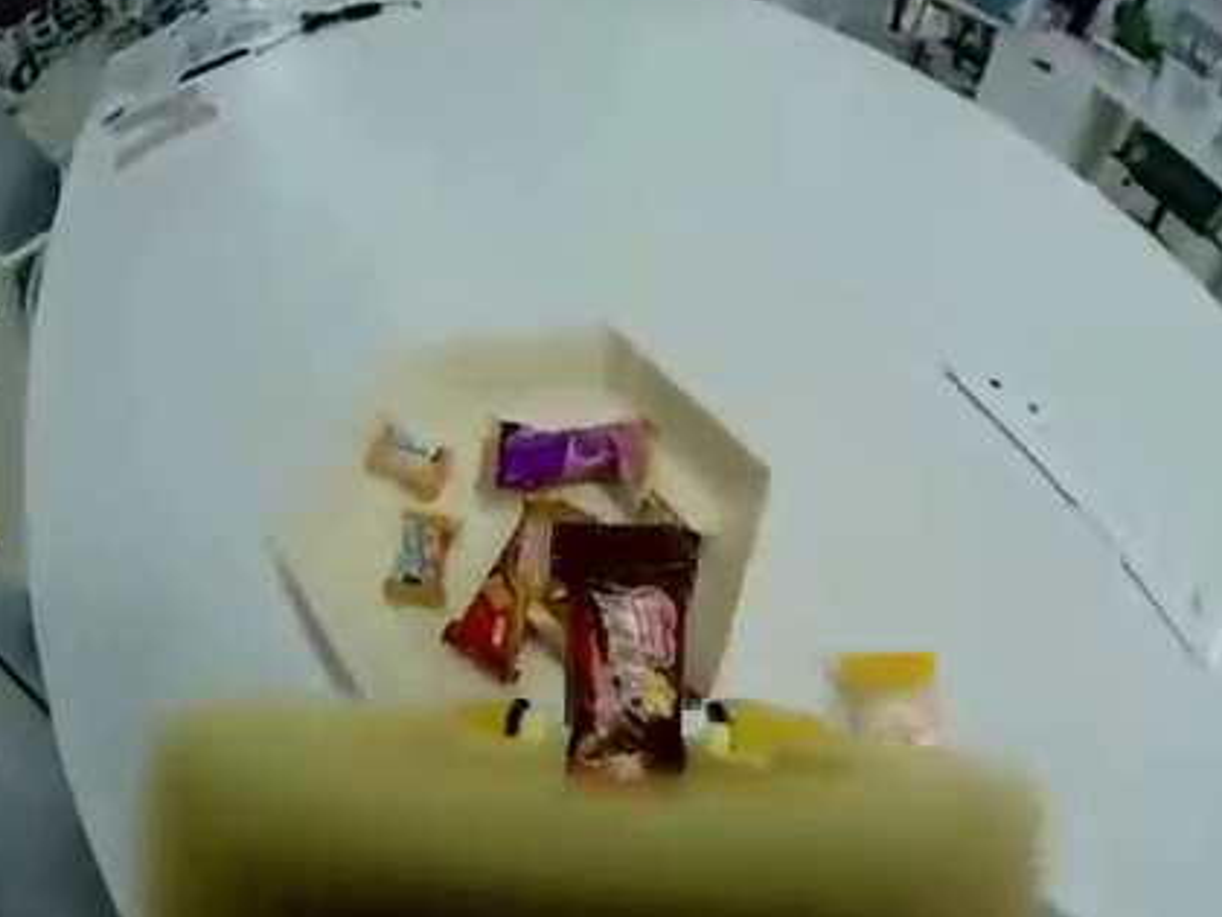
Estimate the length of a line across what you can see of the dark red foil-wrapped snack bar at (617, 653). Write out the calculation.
Real size ≈ 2.7 cm
Edge pixels: (568, 653), (682, 653)
Apparent size = 682 − 568 = 114 px
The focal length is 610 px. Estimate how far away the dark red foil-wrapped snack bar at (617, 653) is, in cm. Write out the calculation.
Distance = focal length × real size ÷ apparent size = 610 × 2.7 ÷ 114 = 14.4 cm
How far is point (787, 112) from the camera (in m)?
0.59
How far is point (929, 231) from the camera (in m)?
0.47
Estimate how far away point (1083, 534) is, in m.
0.30
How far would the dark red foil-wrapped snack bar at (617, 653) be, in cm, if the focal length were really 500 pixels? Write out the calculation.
Distance = focal length × real size ÷ apparent size = 500 × 2.7 ÷ 114 = 11.8 cm
